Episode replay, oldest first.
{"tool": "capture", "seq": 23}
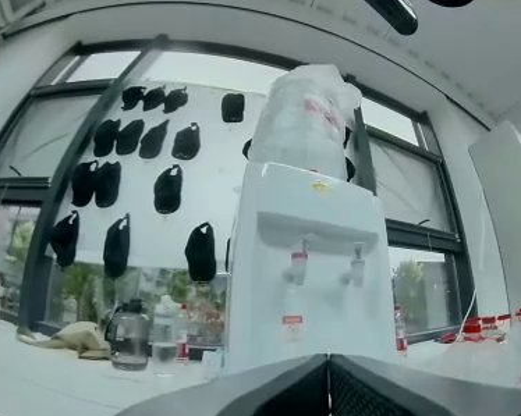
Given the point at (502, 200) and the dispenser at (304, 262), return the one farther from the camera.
The point at (502, 200)

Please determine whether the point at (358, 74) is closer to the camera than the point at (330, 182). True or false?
False

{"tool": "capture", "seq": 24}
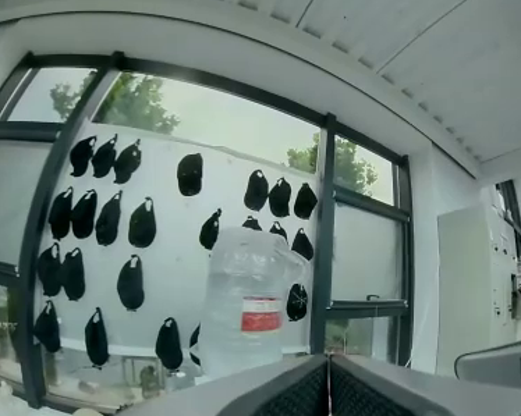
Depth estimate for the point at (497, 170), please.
Around 155.1 cm

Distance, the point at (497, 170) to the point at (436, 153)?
Around 111.7 cm

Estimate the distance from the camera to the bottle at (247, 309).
Around 55.1 cm

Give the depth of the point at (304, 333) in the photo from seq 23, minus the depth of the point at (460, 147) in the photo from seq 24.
-141.7 cm

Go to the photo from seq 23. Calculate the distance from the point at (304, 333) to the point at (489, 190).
Around 170.8 cm

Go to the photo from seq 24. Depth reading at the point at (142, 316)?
Around 100.1 cm

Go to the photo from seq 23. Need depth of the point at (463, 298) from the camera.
Around 95.1 cm

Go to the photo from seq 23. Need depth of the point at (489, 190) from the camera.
Around 94.7 cm

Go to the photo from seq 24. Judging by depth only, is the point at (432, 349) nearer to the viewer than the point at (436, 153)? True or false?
True

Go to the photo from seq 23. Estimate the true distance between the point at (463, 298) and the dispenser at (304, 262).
Around 161.3 cm

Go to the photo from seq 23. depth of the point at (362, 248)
Around 36.8 cm

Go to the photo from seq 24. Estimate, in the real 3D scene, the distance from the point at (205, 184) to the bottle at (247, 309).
Around 90.0 cm

